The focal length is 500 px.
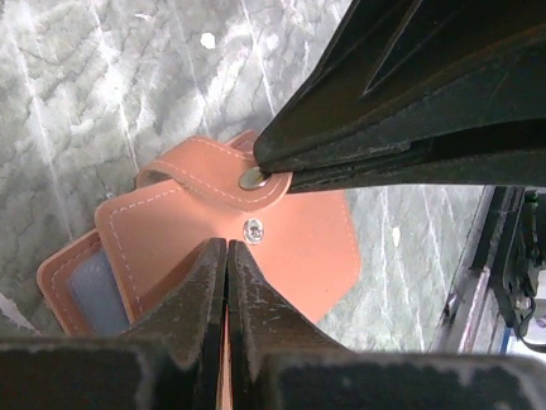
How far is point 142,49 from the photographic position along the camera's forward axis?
0.164m

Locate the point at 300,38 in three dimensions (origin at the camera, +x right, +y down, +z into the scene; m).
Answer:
(0.013, -0.079, 0.235)

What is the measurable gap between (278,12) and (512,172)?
0.151 metres

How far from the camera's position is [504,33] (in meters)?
0.098

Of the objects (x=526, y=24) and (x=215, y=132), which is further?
(x=215, y=132)

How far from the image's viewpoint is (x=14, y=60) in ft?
0.428

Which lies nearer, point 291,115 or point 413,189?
point 291,115

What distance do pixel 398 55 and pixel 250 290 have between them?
6.3cm

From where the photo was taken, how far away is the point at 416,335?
29.7 centimetres

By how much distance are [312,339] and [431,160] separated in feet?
0.178

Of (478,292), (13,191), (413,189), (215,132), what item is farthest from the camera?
(478,292)

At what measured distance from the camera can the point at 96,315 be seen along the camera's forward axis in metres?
0.137

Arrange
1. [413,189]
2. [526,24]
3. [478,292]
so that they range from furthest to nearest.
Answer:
1. [478,292]
2. [413,189]
3. [526,24]

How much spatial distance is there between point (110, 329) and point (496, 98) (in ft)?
0.368

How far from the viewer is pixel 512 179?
0.108m

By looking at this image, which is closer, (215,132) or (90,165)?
(90,165)

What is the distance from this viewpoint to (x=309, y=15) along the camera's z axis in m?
0.242

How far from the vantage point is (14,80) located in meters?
0.130

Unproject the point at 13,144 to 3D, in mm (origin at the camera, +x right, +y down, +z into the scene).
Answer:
(-71, -16, 128)

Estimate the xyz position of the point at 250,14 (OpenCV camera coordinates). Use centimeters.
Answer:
(-1.0, -8.1, 20.9)

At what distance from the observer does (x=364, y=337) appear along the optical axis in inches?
10.01

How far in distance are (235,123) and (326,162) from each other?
3.08 inches

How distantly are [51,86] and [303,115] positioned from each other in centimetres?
7.4
